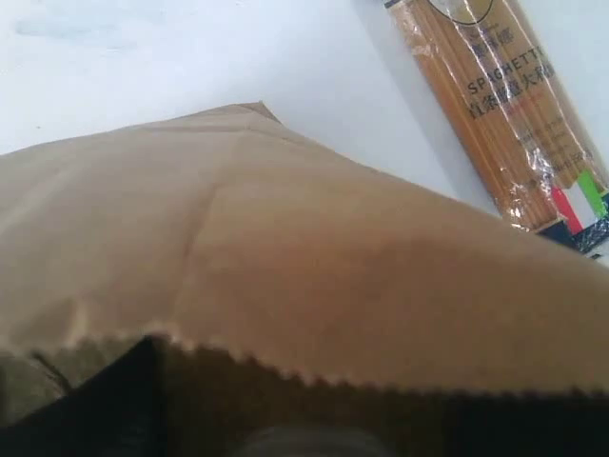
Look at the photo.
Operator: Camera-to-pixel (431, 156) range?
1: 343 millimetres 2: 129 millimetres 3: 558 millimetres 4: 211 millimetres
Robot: 1
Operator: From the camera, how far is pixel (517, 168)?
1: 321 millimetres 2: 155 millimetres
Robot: 1
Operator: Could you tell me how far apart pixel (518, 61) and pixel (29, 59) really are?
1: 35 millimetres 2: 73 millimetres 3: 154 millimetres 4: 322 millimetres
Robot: 4
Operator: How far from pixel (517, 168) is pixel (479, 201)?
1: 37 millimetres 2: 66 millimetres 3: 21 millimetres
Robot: 1
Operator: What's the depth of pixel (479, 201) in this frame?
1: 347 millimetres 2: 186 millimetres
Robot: 1
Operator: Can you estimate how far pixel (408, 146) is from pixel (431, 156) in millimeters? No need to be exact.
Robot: 20 millimetres
